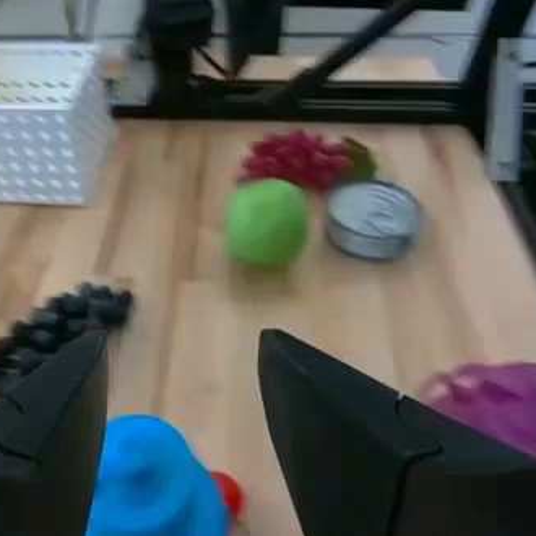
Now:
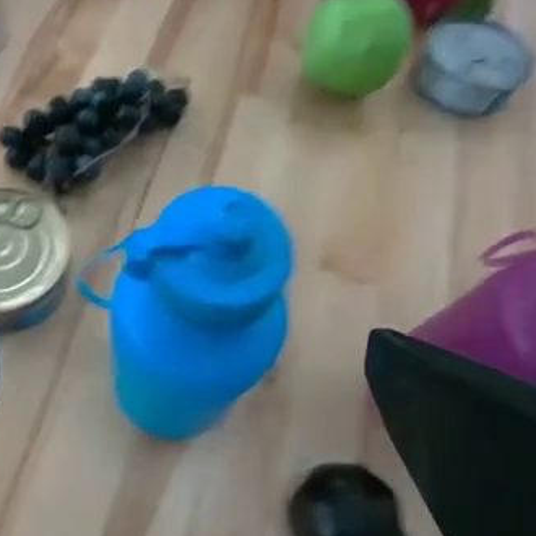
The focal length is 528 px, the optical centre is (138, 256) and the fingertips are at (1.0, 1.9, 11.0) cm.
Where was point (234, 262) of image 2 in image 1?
[147, 486]
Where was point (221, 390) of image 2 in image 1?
out of view
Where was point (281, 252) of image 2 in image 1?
[188, 469]
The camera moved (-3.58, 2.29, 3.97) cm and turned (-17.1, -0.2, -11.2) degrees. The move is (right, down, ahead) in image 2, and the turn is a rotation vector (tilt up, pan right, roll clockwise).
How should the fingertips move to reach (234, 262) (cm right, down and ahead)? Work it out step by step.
Match in image 1: (147, 486)
Lens distortion: small
With the camera's turn undone = (147, 486) rotated by (17.1, 0.2, 11.2) degrees = (121, 314)
Shift in x = 121 − 234 = -113 px
Pixels from centre = 121 − 138 = -17 px
Depth = (focal length × move right − pixels from centre × move ahead) / shift = (528 × (-3.58) − (-17) × 3.97) / (-113) = (-1890.24 − (-67.49)) / (-113) = -1822.75 / (-113) = 16.1 cm
Right of the camera = (x − centre x) × depth / focal length = (234 − 138) × 16.1 / 528 = 2.9 cm
Down from the camera = (y − centre y) × depth / focal length = (262 − 256) × 16.1 / 528 = 0.2 cm
Offset = (right, down, depth) − fingertips = (2.9, 0.2, 16.1) − (1.0, 1.9, 11.0) = (1.9, -1.7, 5.1) cm
Between the fingers? no
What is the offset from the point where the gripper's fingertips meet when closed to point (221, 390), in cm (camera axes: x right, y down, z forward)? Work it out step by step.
Match in image 1: out of view, so can't triangulate
Depth ≈ 21.0 cm
Right of the camera = (x − centre x) × depth / focal length = (221 − 138) × 21.0 / 528 = 3.3 cm
Down from the camera = (y − centre y) × depth / focal length = (390 − 256) × 21.0 / 528 = 5.3 cm
Offset = (right, down, depth) − fingertips = (3.3, 5.3, 21.0) − (1.0, 1.9, 11.0) = (2.3, 3.4, 10.0) cm
Between the fingers? no
